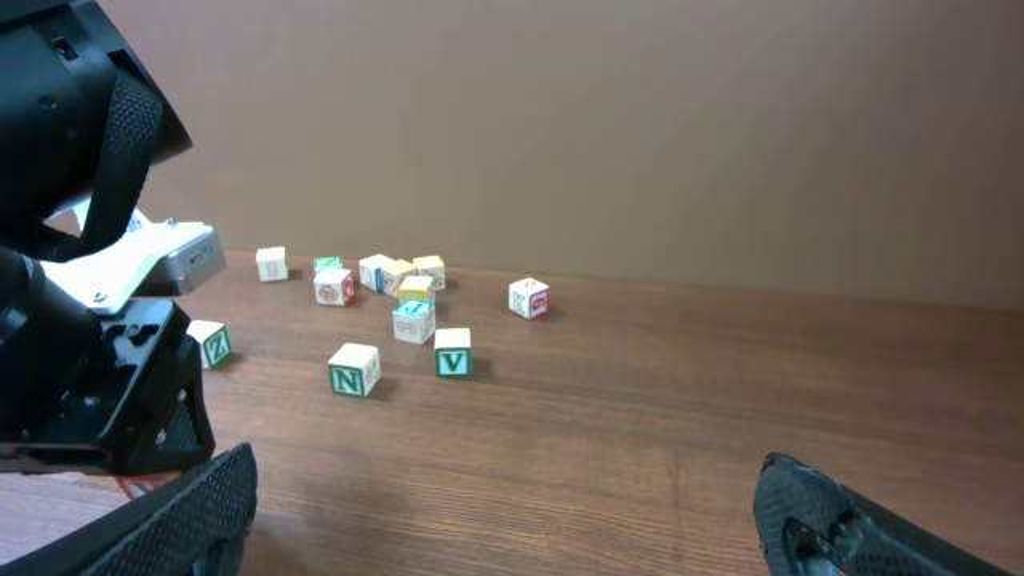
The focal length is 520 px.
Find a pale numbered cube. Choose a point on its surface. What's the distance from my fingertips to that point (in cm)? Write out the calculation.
Where the fingertips would meet: at (505, 477), depth ≈ 9.5 cm
Pale numbered cube: at (528, 290), depth ≈ 53.1 cm
Ahead = object depth − fingertip depth = 53.1 − 9.5 = 43.6 cm
Right of the fingertips ≈ 2.2 cm
Down from the fingertips ≈ -3.1 cm
Distance = √(ahead² + right² + down²) = √(43.6² + 2.2² + (-3.1)²) = 43.8 cm
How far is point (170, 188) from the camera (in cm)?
67.6
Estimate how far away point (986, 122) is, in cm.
50.1
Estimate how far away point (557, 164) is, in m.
0.584
